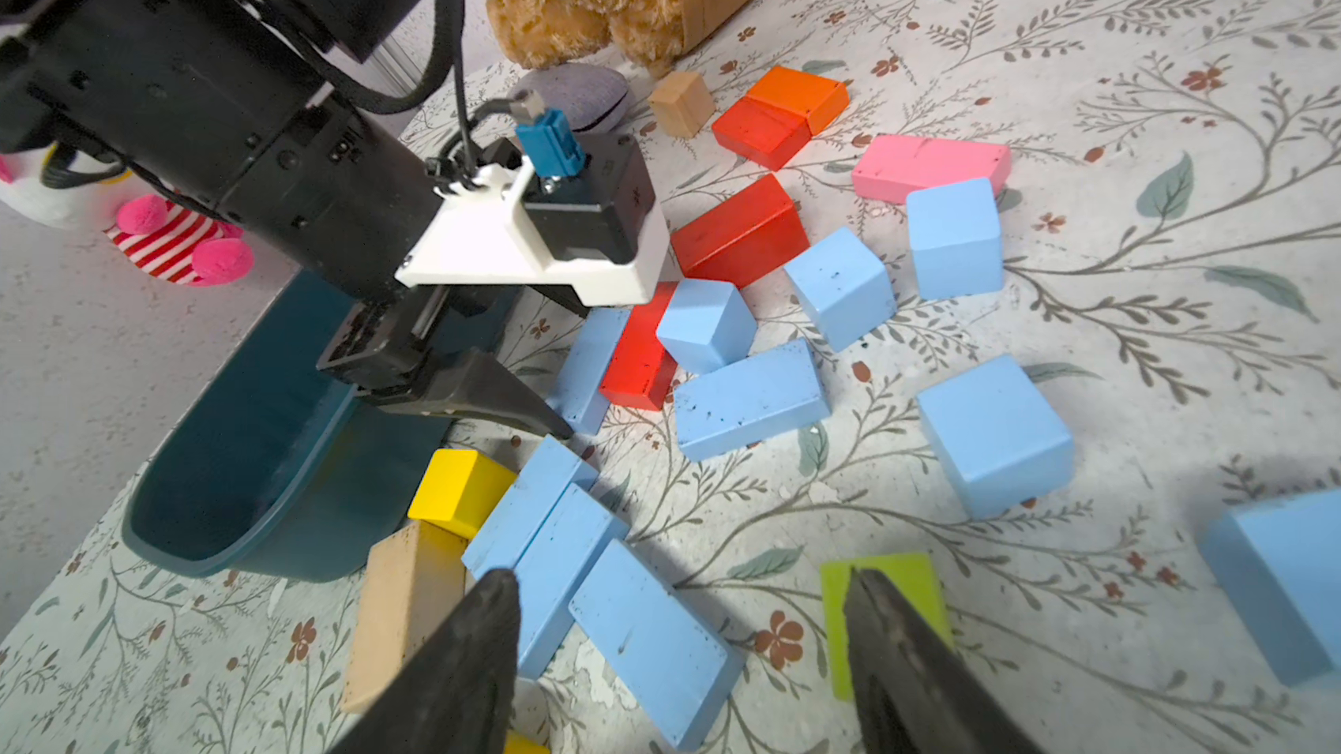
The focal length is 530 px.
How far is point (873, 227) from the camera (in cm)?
25.2
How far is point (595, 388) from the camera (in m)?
0.26
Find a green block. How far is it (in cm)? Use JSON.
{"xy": [918, 581], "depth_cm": 13.8}
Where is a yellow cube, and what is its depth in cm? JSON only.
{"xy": [465, 482], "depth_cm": 23.3}
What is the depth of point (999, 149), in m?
0.23
